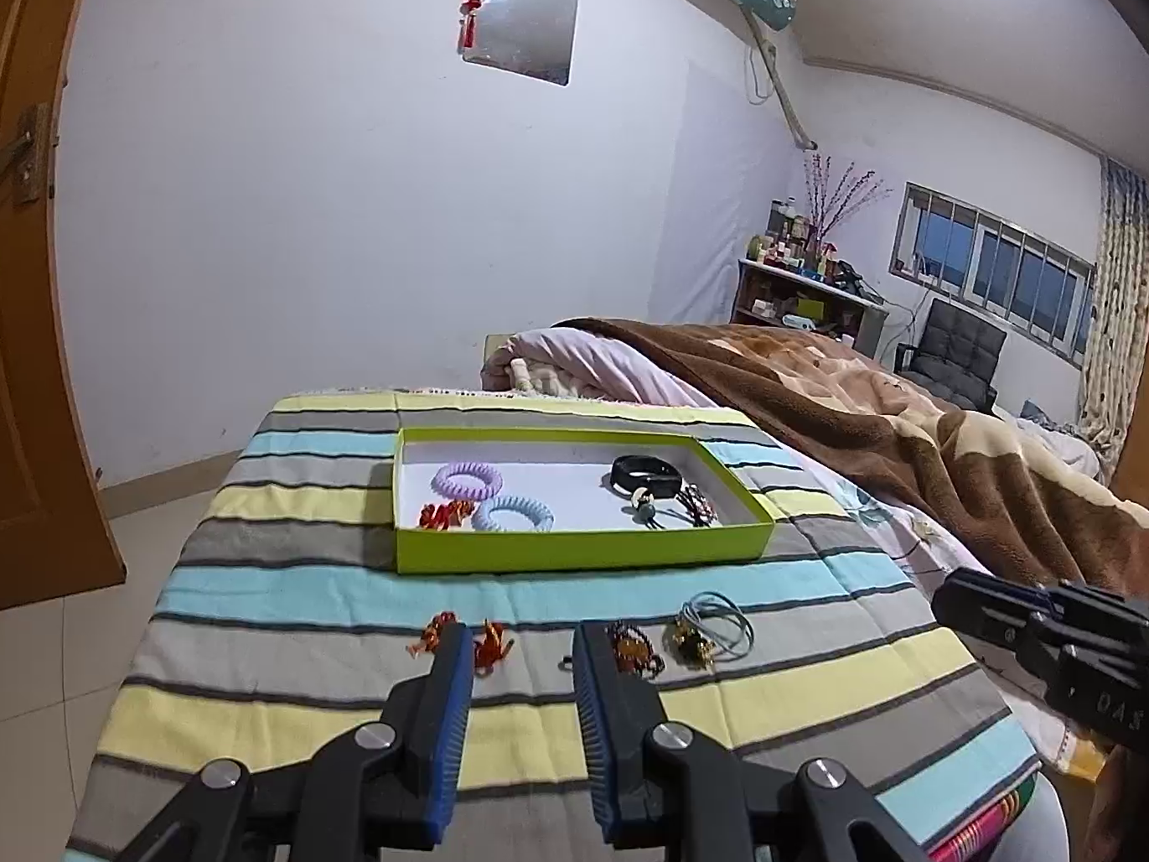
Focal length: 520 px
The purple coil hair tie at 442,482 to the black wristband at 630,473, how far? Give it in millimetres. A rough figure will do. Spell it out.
One hundred seventy-five millimetres.

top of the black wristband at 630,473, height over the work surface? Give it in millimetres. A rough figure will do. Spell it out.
Twenty millimetres.

